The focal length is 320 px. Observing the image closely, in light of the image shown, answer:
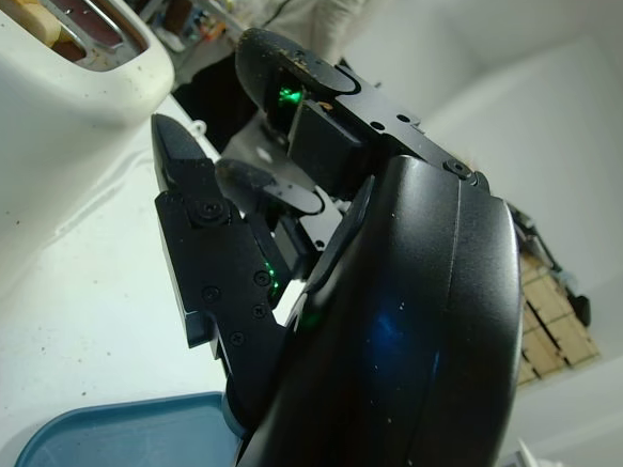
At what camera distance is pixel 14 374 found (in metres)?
0.167

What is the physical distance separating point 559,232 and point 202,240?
368.0 cm

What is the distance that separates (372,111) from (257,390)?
0.259ft

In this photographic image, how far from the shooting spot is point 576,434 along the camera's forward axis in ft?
9.653

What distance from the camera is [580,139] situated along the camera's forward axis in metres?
2.844

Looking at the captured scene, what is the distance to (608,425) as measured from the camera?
112.24 inches

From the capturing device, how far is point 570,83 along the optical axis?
2802mm

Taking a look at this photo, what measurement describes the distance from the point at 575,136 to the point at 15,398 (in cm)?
373.4

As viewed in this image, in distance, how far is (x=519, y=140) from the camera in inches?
117.89

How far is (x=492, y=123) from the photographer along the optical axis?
10.008 feet

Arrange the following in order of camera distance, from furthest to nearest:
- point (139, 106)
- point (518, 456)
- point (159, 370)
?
point (518, 456) > point (159, 370) > point (139, 106)

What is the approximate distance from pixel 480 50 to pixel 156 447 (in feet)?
12.298

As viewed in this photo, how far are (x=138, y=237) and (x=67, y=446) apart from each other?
0.175 m

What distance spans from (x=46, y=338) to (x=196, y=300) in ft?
0.628

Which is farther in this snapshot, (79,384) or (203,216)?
(79,384)

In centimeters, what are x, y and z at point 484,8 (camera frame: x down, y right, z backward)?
(-202.9, 155.5, -293.1)

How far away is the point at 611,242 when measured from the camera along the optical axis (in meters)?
2.872

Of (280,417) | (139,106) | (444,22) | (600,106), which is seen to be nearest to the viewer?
(280,417)

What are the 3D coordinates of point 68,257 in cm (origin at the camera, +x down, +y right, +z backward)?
(1.8, -18.2, -22.9)

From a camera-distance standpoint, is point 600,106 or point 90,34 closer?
point 90,34

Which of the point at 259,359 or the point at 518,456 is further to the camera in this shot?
the point at 518,456

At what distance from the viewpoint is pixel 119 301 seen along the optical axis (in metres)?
0.244

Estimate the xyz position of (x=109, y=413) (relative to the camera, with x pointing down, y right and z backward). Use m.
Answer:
(0.111, -0.124, -0.189)
